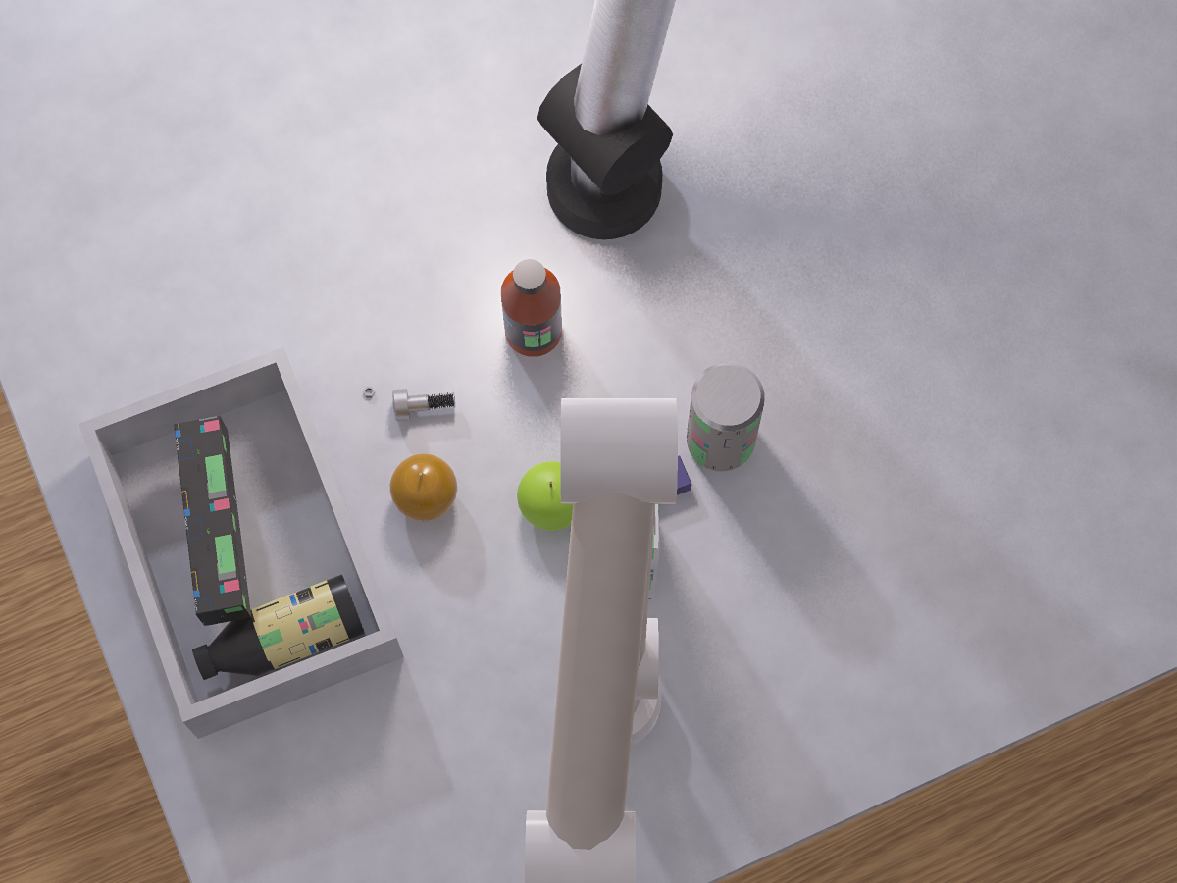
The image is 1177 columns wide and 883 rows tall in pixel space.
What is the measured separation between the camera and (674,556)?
195.6 centimetres

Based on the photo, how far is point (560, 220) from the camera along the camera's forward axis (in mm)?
2063

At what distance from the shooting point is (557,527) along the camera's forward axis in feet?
6.336

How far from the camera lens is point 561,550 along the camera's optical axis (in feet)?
6.425

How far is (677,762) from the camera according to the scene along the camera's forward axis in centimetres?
189.2

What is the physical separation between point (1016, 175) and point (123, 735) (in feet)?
4.511

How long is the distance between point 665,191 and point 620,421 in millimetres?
791

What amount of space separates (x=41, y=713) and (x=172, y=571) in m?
0.877

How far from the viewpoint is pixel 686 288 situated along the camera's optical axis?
2.046m

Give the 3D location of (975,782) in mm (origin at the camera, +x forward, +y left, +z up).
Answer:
(2696, -499, -440)

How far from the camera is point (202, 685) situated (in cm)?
191.4

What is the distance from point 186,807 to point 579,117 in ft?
2.363

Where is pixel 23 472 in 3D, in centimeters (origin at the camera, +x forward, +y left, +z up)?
(283.9, 76.8, -4.2)

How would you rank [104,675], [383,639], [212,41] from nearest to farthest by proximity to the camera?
[383,639] < [212,41] < [104,675]

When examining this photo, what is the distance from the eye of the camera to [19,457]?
2.846 meters

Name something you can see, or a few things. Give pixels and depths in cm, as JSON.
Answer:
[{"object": "bolt", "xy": [418, 402], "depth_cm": 198.3}, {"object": "can", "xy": [724, 416], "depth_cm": 187.2}]

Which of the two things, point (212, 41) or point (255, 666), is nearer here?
point (255, 666)

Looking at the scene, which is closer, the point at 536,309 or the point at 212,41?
the point at 536,309
